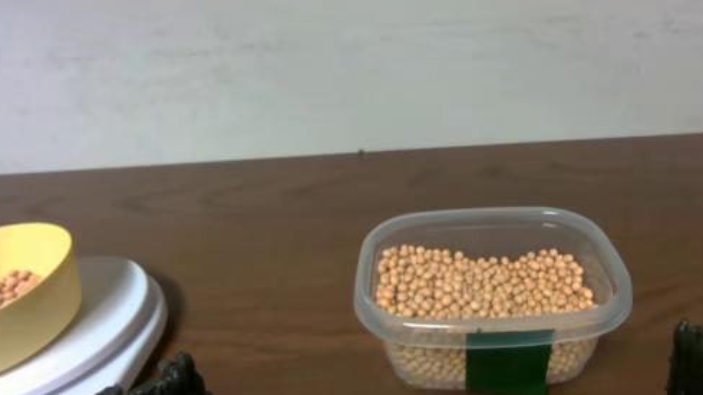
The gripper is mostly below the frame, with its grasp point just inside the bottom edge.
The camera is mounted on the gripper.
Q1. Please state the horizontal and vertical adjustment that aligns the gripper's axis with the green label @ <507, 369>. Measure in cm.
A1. Right by 4.8 centimeters / down by 11.6 centimeters.

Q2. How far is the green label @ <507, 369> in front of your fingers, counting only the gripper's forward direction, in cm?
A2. 13.5 centimeters.

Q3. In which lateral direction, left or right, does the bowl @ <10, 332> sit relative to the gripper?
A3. Left.

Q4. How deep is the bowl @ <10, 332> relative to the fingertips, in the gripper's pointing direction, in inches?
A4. 5.4 inches.

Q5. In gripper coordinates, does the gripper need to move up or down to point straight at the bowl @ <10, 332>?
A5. Down.

